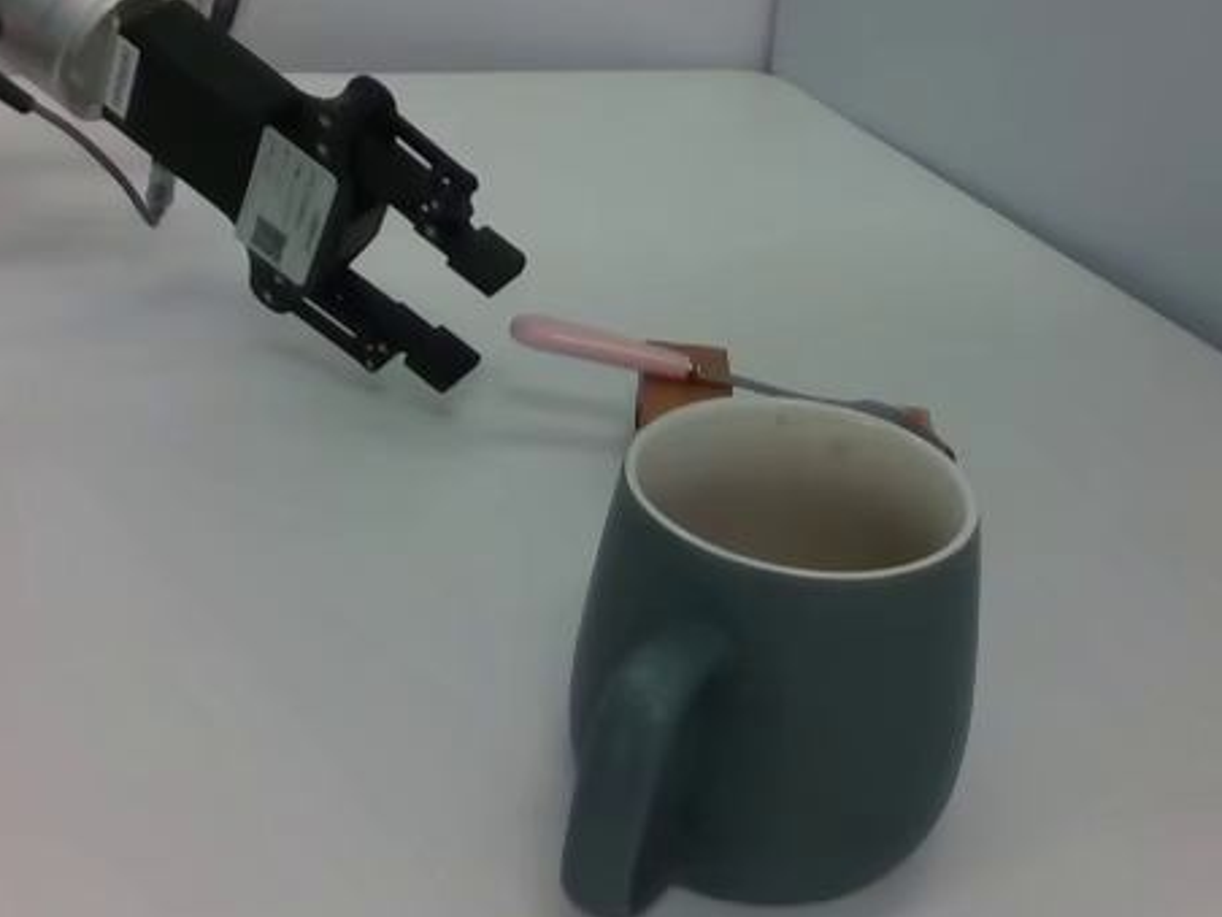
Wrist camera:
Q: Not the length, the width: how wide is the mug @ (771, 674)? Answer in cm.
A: 8.9 cm
